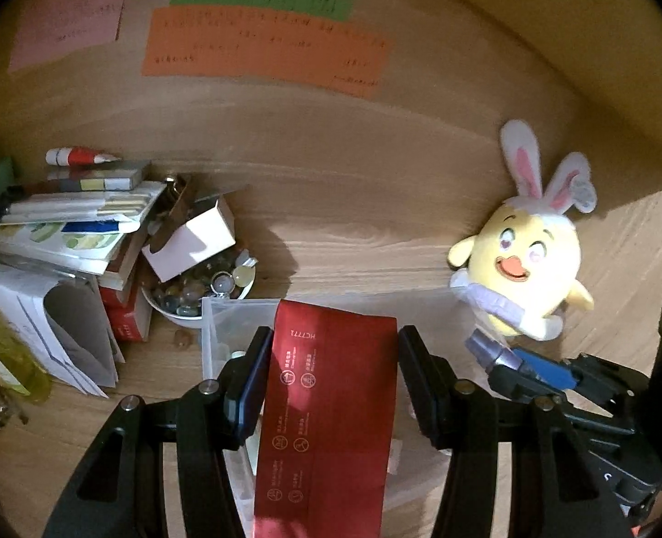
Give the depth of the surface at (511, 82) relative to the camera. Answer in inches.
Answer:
Around 8.8 inches.
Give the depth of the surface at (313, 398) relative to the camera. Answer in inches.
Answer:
Around 4.0 inches.
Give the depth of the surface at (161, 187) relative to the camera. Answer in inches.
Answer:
Around 7.4 inches.
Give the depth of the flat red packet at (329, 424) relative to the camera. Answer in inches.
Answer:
Around 3.8 inches.
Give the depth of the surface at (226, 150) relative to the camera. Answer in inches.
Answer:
Around 8.9 inches.
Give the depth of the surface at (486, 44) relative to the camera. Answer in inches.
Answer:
Around 7.4 inches.
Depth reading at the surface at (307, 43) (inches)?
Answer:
About 6.9 inches.
